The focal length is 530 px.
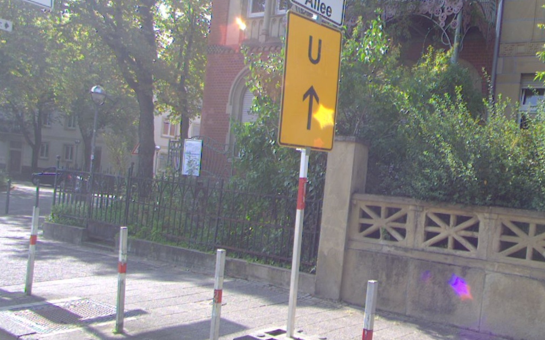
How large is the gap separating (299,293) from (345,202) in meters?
1.36

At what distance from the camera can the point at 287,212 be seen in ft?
25.5

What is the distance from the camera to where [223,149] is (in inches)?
551

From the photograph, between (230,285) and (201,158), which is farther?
(201,158)

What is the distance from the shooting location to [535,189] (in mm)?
5353

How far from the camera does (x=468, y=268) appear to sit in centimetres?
569

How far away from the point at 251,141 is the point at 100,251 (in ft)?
11.2

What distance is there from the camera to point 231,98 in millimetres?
16504

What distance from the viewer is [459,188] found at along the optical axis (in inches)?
231

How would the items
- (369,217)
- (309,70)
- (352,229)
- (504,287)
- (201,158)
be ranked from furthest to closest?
(201,158)
(369,217)
(352,229)
(504,287)
(309,70)

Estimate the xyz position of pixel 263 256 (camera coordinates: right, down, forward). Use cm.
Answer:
(-13, 121, 784)

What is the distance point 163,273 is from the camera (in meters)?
8.22

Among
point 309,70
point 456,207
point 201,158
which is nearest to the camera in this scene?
point 309,70

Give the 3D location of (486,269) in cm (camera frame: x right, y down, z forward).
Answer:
(237, 105, 559)

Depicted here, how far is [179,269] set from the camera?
27.9ft

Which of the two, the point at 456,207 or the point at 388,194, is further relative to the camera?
the point at 388,194

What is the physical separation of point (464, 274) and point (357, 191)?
71.1 inches

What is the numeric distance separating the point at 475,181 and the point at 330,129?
2439 mm

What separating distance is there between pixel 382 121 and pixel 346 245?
1867 millimetres

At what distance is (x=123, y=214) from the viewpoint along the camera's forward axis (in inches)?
457

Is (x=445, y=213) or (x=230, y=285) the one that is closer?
(x=445, y=213)

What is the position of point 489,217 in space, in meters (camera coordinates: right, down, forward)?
(2.39, 0.50, 5.62)

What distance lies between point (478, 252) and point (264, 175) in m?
3.95
